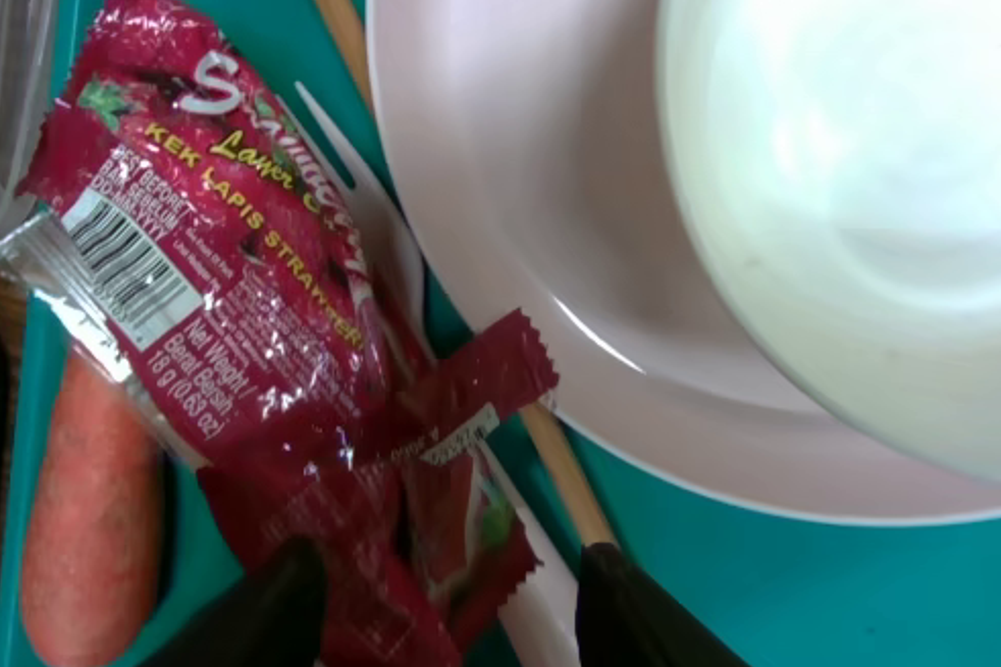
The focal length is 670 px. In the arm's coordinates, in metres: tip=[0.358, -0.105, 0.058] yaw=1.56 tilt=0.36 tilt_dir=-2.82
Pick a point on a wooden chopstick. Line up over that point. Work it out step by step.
Wooden chopstick: at (584, 517)
Where the gripper would land: (467, 493)
Gap right in the image ≈ 0.024 m
Gap up in the image ≈ -0.013 m
Image right, in the arm's axes = (cos(yaw), sin(yaw)) = (cos(1.56), sin(1.56)) = (0.011, 1.000)
Image up, in the arm's axes = (-sin(yaw), cos(yaw)) = (-1.000, 0.011)
Move = gap right × image right + gap up × image up = 0.024 × (0.011, 1.000) + (-0.013) × (-1.000, 0.011) = (0.013, 0.024) m
Goal = tip + move = (0.358, -0.105) + (0.013, 0.024) = (0.371, -0.081) m
Length of the move = √(0.013² + 0.024²) = 0.027 m
Lined up before moving (within 0.02 m)? 0.027 ≥ 0.02, so no
